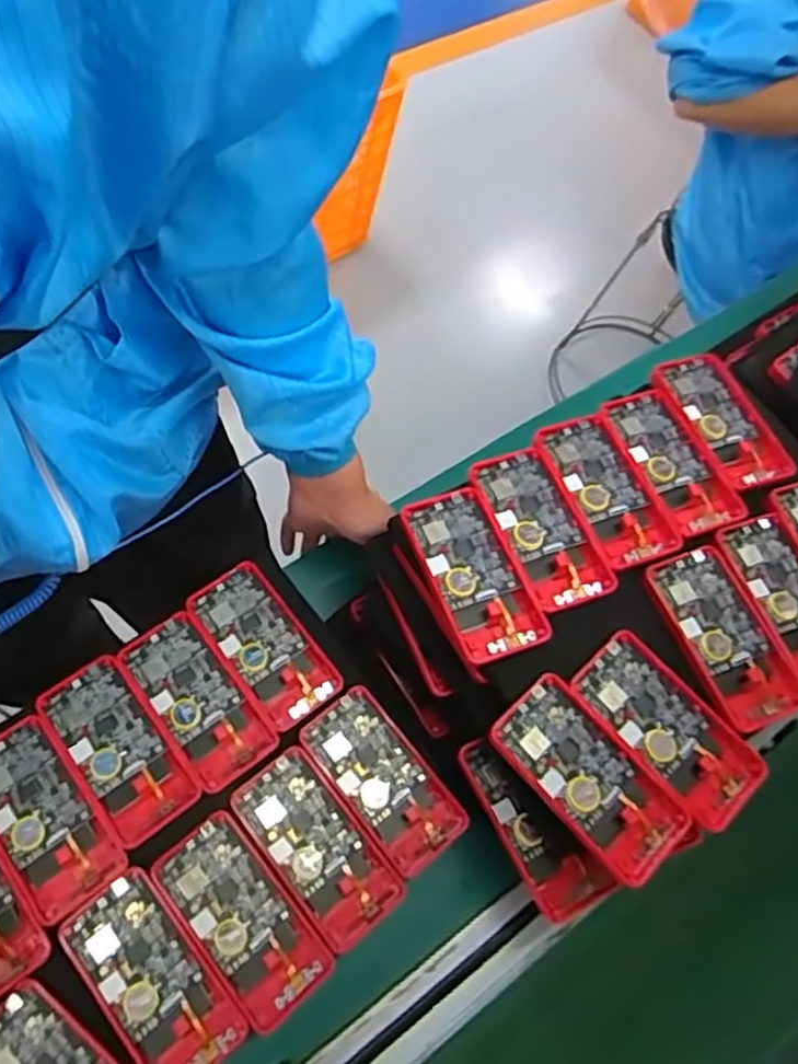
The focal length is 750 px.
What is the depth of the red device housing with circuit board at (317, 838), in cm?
51.0
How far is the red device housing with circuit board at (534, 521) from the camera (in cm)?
54.4
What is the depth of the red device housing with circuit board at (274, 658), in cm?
56.4
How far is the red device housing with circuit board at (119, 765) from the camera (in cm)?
51.9
